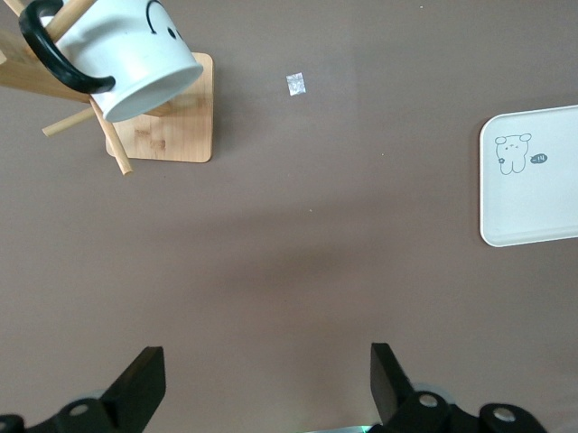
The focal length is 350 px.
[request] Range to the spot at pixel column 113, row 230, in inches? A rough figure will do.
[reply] ~22 inches
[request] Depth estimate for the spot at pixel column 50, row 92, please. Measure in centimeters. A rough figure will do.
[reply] ~27 centimeters
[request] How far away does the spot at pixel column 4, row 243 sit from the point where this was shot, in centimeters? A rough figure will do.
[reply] ~57 centimeters
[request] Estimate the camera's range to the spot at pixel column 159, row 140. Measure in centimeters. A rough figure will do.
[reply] ~54 centimeters
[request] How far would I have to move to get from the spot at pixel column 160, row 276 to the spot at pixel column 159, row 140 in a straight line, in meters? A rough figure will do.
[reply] ~0.23 meters
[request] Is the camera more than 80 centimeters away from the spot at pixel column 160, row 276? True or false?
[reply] false
